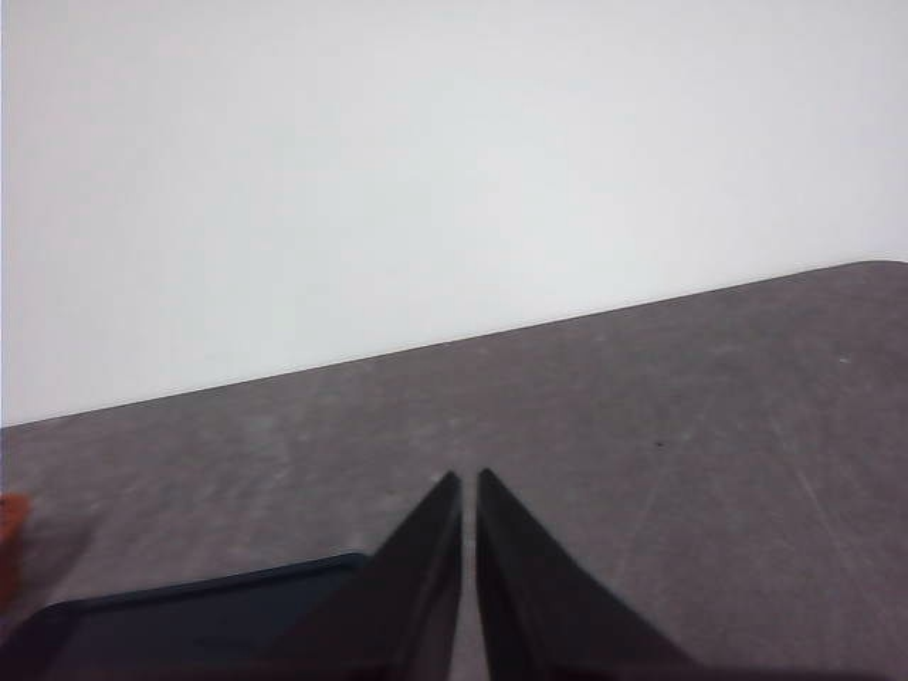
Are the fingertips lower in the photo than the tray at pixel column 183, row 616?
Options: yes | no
no
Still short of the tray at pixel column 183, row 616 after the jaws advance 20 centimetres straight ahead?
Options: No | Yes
Yes
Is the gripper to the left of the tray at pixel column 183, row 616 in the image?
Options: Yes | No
No
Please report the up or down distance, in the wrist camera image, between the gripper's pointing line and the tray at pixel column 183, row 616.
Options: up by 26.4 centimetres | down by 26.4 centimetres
down by 26.4 centimetres
